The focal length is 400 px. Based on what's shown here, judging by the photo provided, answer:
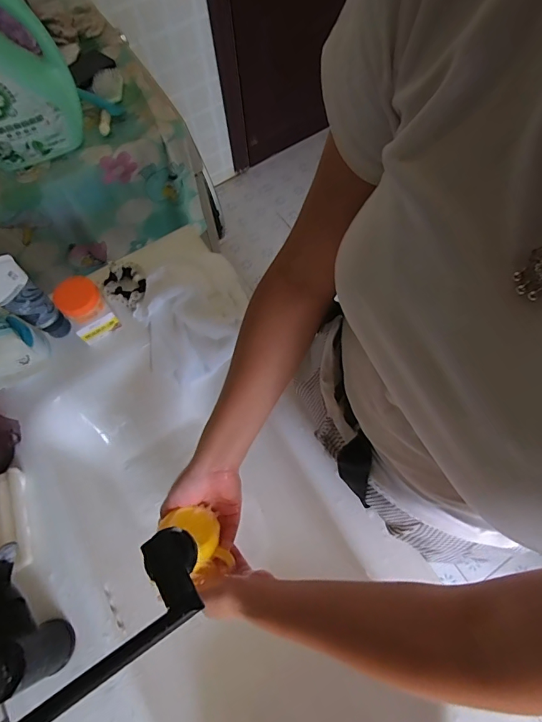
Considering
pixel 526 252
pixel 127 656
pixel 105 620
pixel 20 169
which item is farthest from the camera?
pixel 20 169

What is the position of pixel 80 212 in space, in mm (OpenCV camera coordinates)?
(-408, -319, 846)

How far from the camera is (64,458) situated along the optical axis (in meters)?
0.601

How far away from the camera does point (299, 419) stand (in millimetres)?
560

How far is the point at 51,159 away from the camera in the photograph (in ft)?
2.557

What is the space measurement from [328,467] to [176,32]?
1.370 metres

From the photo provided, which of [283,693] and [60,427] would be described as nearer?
[283,693]

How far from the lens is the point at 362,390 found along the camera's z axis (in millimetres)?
356

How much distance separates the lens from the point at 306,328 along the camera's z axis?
1.326 feet

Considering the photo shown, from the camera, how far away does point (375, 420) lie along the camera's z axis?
13.72 inches

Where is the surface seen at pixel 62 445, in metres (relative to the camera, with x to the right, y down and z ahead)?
(-0.308, 0.122, 0.603)

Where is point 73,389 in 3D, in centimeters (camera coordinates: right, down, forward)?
(-29.0, 4.0, 59.8)

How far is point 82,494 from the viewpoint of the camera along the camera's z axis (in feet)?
1.974

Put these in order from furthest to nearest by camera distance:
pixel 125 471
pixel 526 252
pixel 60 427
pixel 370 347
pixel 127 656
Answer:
pixel 125 471 > pixel 60 427 > pixel 127 656 > pixel 370 347 > pixel 526 252

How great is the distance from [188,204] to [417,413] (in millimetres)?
893

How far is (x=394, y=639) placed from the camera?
12.04 inches

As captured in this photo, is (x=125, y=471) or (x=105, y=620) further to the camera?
(x=125, y=471)

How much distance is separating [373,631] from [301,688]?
0.959ft

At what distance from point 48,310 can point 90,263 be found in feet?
1.482

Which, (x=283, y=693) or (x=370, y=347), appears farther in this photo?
(x=283, y=693)

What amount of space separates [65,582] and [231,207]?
5.324 ft

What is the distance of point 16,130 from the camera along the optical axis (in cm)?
71.2

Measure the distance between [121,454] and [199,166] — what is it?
66.3 cm
